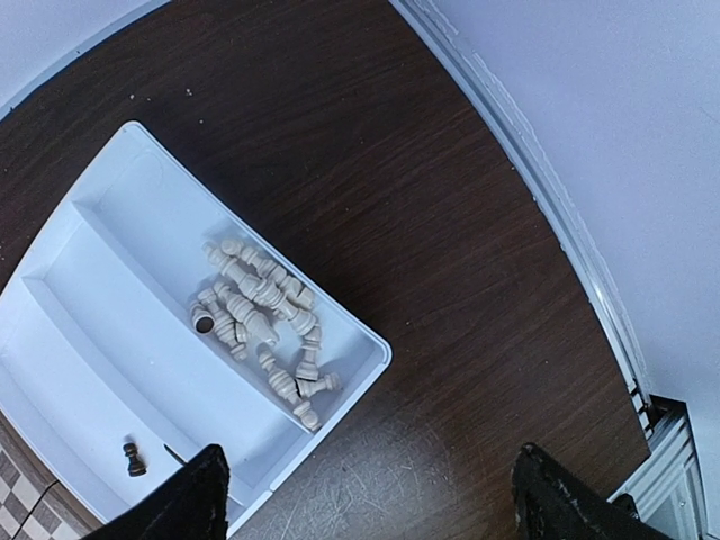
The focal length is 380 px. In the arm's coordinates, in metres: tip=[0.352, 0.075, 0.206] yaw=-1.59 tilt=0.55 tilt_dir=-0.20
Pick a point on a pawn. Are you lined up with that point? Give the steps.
Pawn: at (331, 383)
Going straight down, the gripper lands at: (343, 372)
Offset right in the image ≈ -0.009 m
Offset up in the image ≈ -0.007 m
Image right, in the arm's axes = (cos(yaw), sin(yaw)) = (cos(-1.59), sin(-1.59)) = (-0.019, -1.000)
Image up, in the arm's axes = (-sin(yaw), cos(yaw)) = (1.000, -0.019)
Move = offset right · image right + offset up · image up = -0.009 · (-0.019, -1.000) + (-0.007) · (1.000, -0.019) = (-0.007, 0.009) m
Target = tip + move = (0.352, 0.075) + (-0.007, 0.009) = (0.345, 0.084) m
Distance to move = √((-0.007)² + 0.009²) = 0.011 m
Lined up (within 0.02 m)? 0.011 < 0.02, so yes
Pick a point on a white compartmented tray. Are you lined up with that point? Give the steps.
White compartmented tray: at (106, 365)
Going straight down, the gripper lands at: (343, 372)
Offset right in the image ≈ -0.198 m
Offset up in the image ≈ -0.002 m
Image right, in the arm's axes = (cos(yaw), sin(yaw)) = (cos(-1.59), sin(-1.59)) = (-0.019, -1.000)
Image up, in the arm's axes = (-sin(yaw), cos(yaw)) = (1.000, -0.019)
Move = offset right · image right + offset up · image up = -0.198 · (-0.019, -1.000) + (-0.002) · (1.000, -0.019) = (0.002, 0.198) m
Target = tip + move = (0.352, 0.075) + (0.002, 0.198) = (0.354, 0.273) m
Distance to move = √(0.002² + 0.198²) = 0.198 m
Lined up (within 0.02 m)? 0.198 ≥ 0.02, so no
